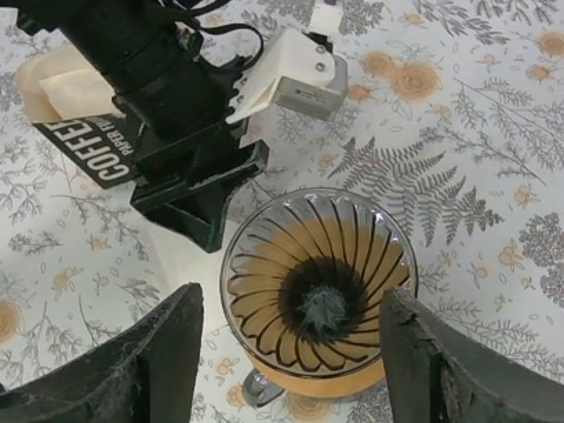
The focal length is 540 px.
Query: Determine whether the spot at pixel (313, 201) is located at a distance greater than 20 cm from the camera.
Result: yes
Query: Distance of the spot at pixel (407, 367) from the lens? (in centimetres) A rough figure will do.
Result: 11 cm
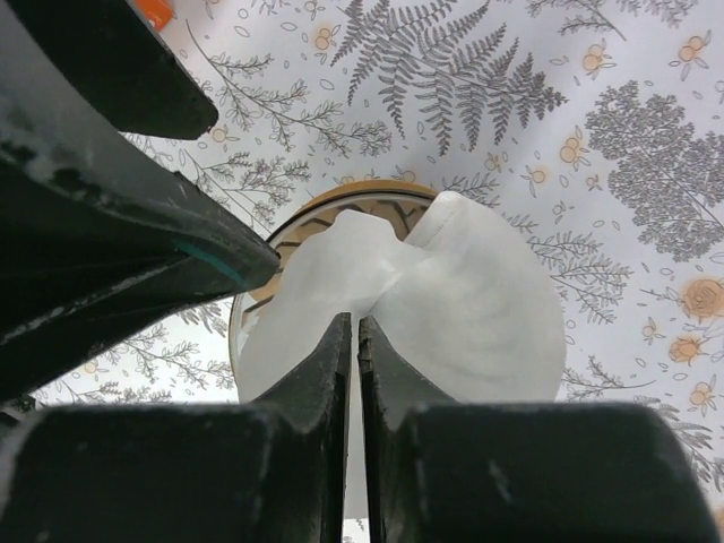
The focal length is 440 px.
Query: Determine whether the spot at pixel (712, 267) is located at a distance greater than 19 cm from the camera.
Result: yes
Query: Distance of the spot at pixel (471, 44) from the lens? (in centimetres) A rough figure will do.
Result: 29 cm
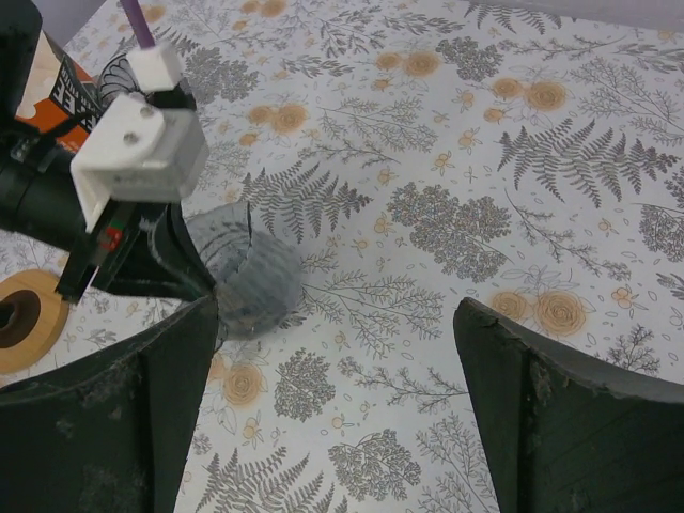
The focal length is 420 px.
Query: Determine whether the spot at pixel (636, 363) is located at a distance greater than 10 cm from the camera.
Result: yes
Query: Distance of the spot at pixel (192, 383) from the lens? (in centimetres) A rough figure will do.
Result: 12 cm
